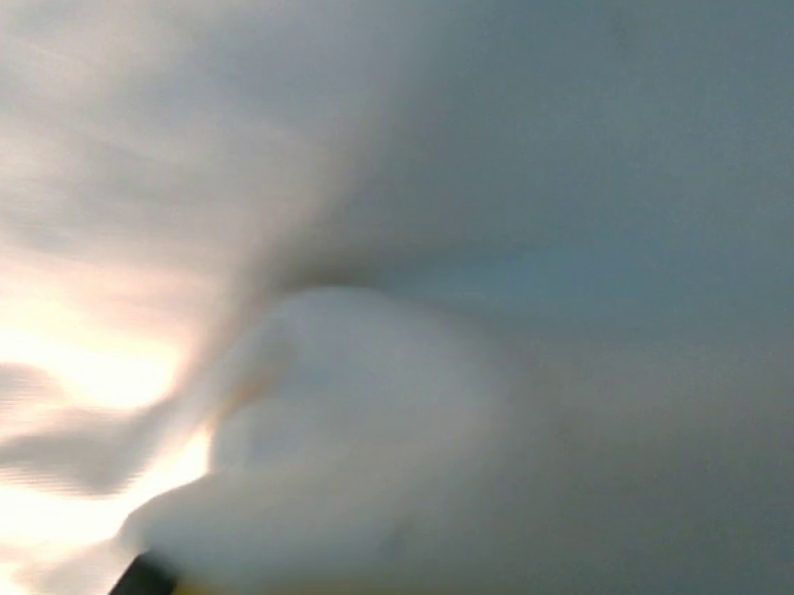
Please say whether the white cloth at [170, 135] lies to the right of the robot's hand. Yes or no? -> no
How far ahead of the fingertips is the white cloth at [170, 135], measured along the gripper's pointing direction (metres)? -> Looks like 0.017 metres.
